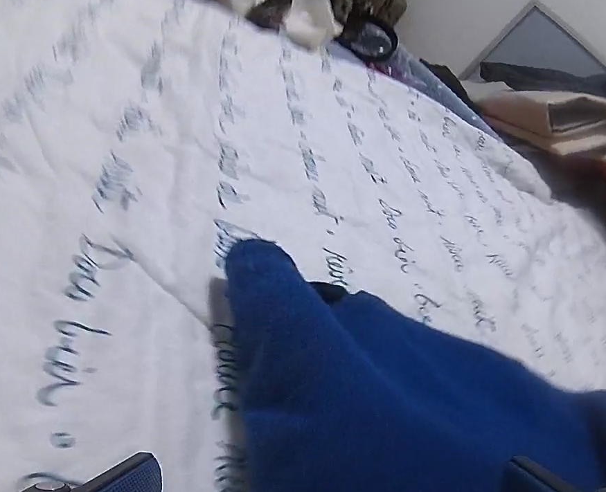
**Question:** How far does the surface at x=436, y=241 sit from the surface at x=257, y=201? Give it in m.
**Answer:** Close to 0.173 meters.

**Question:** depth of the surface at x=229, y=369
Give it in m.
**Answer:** The camera is 0.196 meters from the surface at x=229, y=369.

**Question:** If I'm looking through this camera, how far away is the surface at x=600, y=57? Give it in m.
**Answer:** It's roughly 1.871 meters from the lens.

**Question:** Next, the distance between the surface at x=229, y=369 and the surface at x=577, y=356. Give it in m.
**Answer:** Approximately 0.369 meters.

